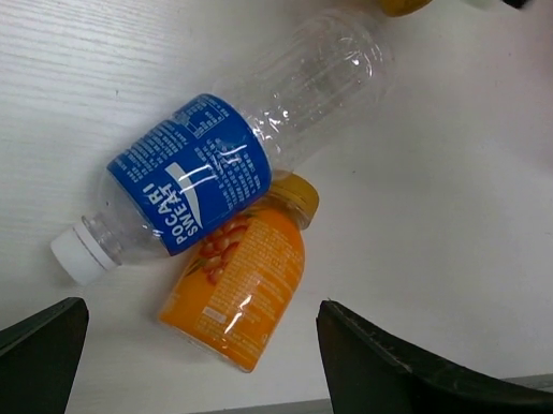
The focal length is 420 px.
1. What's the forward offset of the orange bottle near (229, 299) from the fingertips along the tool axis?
Around 4.1 centimetres
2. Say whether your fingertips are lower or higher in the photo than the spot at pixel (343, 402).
Higher
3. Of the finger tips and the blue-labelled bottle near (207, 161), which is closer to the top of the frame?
The blue-labelled bottle near (207, 161)
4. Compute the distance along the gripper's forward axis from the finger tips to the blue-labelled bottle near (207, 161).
Around 8.2 centimetres
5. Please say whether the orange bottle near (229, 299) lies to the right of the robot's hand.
Yes
